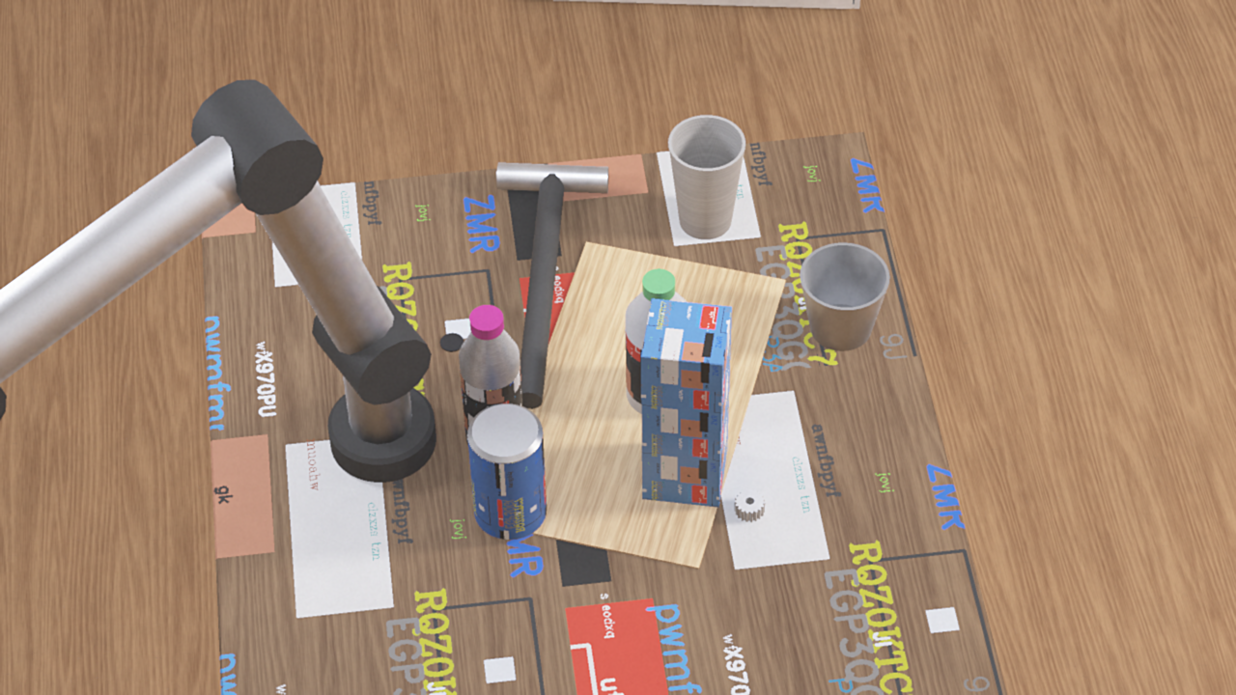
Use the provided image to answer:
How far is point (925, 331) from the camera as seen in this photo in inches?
147.97

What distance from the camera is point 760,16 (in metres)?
4.151

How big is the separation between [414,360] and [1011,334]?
57.35 inches

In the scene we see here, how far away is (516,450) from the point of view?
244.3 centimetres

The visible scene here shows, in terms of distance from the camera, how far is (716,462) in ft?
8.204

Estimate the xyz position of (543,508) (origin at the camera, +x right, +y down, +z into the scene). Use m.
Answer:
(-0.067, 0.145, 2.523)

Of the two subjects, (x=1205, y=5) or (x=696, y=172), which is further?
(x=1205, y=5)

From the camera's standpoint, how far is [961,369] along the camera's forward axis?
12.192ft

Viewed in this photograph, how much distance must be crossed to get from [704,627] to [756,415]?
244mm

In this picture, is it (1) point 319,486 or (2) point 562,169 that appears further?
(2) point 562,169

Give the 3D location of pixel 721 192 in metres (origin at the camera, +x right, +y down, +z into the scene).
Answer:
(0.100, -0.149, 2.706)

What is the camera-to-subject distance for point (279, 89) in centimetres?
406.5

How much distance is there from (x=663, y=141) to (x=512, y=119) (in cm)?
22.2

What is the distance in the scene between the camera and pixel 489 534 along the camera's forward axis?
2529 mm

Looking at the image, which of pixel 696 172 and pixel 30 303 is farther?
pixel 696 172

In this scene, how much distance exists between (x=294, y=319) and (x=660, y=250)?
0.364m

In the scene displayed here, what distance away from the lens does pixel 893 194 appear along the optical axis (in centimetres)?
391.9
